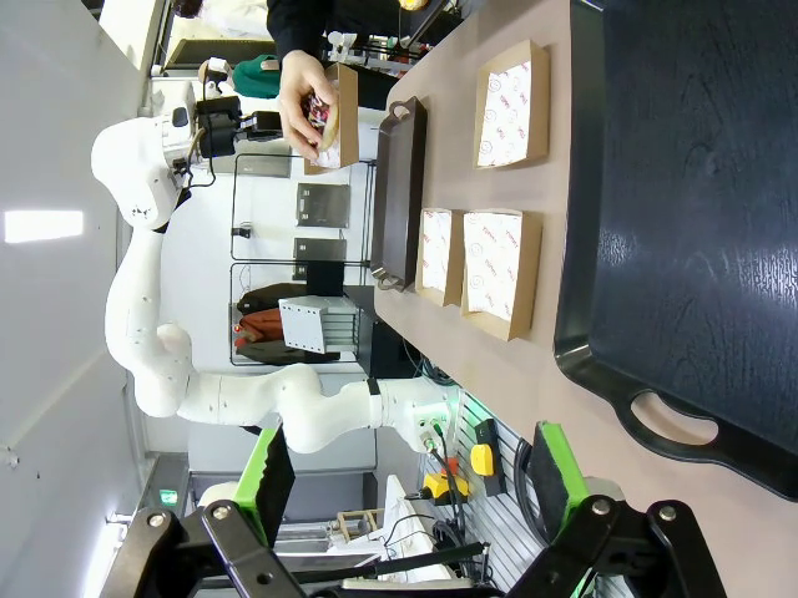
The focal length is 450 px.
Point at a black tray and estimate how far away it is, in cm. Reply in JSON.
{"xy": [394, 211], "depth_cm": 100.9}
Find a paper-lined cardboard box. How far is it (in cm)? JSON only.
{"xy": [344, 152], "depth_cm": 54.4}
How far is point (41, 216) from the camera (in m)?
2.143
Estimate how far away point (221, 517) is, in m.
0.089
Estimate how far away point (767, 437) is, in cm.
21.0
